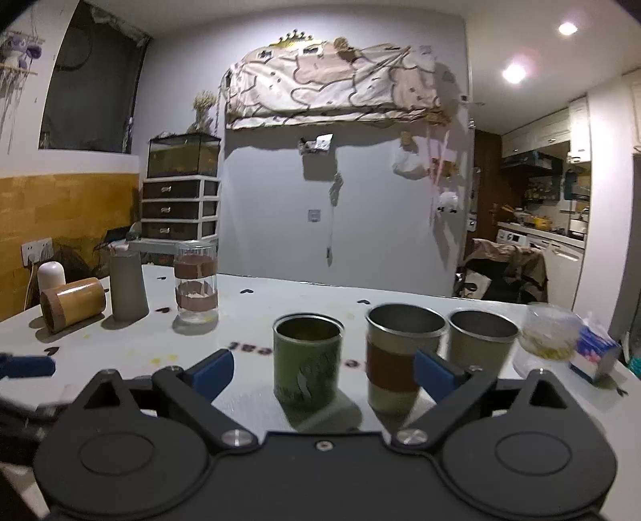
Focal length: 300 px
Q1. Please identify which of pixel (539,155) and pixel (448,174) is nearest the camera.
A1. Pixel (448,174).

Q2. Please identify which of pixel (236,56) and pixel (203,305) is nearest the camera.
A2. Pixel (203,305).

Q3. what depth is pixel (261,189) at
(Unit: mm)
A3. 1292 mm.

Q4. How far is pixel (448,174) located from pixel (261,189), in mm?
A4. 830 mm.

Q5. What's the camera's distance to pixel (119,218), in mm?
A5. 1255 mm.

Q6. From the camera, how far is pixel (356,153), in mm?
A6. 1191 mm.

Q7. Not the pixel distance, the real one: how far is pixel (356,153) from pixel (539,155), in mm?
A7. 2218 mm.

